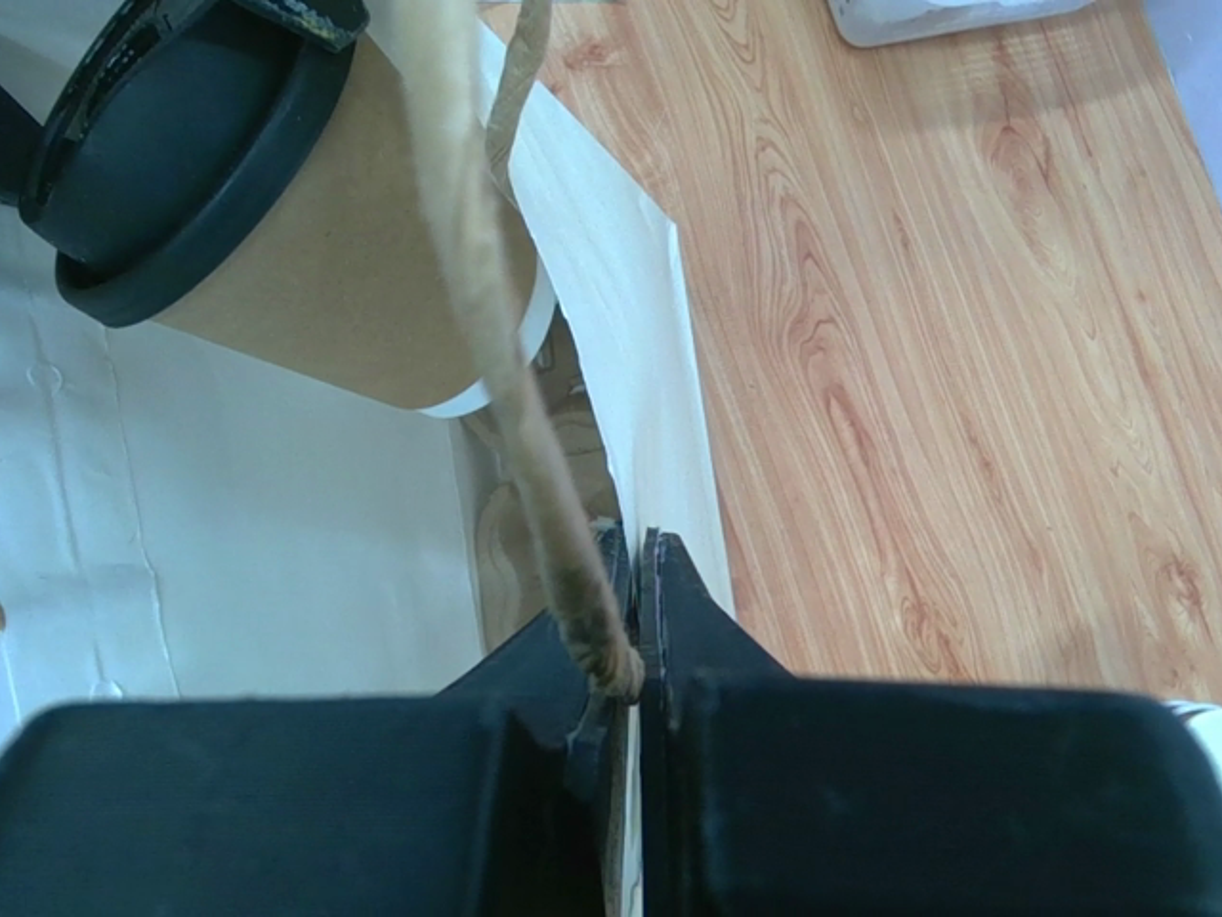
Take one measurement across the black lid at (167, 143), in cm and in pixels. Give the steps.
True span ~ 4.1 cm
Endpoints: (70, 78), (267, 210)
Apparent span = sqrt((267 - 70)**2 + (210 - 78)**2) = 237 px
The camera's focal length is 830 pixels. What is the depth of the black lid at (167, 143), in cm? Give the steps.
Distance from the camera = focal length * true span / apparent span = 830 * 4.1 / 237 = 14.4 cm
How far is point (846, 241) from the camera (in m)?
0.500
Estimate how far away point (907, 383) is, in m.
0.496
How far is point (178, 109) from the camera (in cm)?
14.1
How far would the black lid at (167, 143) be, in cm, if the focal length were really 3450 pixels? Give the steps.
Distance from the camera = focal length * true span / apparent span = 3450 * 4.1 / 237 = 59.7 cm
